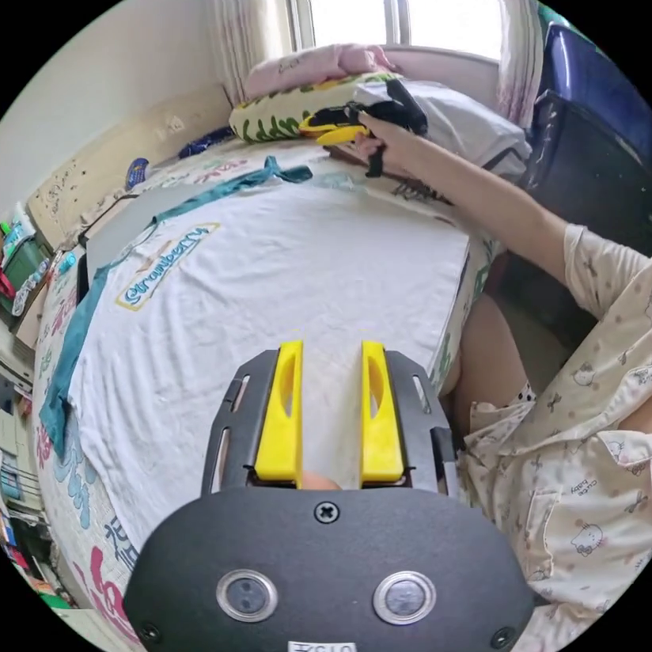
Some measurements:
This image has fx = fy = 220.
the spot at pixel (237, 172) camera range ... 1.023 meters.
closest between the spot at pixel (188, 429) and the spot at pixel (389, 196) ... The spot at pixel (188, 429).
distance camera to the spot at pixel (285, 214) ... 0.600 meters.
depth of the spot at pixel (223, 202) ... 0.736 meters.
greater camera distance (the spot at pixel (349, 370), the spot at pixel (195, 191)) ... The spot at pixel (195, 191).
